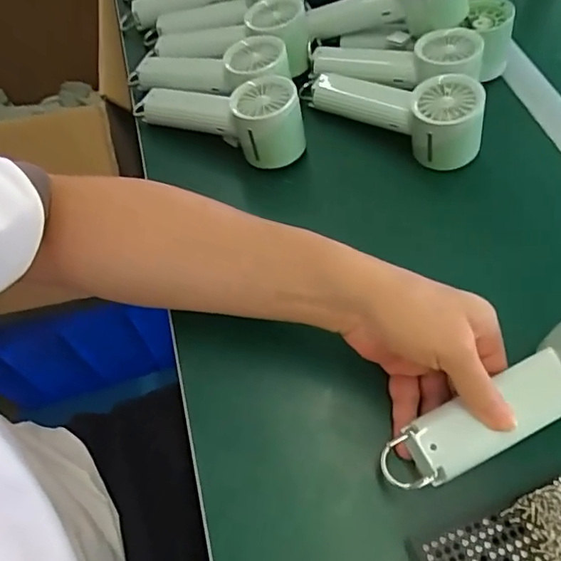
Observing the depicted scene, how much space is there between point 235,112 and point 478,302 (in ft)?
0.90

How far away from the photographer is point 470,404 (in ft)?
1.10

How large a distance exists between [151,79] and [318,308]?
0.36m

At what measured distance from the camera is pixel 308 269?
34.0 centimetres

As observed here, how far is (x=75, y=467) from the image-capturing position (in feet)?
1.56

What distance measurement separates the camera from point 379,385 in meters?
0.39

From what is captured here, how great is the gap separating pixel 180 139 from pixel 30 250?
9.19 inches

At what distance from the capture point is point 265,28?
539 mm

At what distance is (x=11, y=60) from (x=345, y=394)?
38.54 inches

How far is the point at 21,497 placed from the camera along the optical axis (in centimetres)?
32.1

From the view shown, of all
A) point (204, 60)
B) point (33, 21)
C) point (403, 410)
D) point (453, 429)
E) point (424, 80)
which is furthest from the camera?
point (33, 21)

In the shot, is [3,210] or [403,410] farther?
[403,410]

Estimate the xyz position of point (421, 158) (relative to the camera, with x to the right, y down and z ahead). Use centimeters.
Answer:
(13.6, -11.7, 50.4)

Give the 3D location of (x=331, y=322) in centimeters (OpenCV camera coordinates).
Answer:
(3.5, 2.9, 36.2)

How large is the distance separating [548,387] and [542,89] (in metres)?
0.35

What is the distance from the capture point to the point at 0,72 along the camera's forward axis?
3.370ft

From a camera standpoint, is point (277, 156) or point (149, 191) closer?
point (149, 191)

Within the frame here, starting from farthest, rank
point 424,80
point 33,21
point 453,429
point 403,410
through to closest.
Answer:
point 33,21, point 424,80, point 403,410, point 453,429

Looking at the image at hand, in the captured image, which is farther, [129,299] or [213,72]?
[213,72]

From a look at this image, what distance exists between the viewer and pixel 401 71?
526 mm

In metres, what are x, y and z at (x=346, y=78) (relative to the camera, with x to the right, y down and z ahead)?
(0.068, -0.208, 0.542)

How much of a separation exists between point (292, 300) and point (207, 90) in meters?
0.29

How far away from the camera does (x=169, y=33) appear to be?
608 millimetres
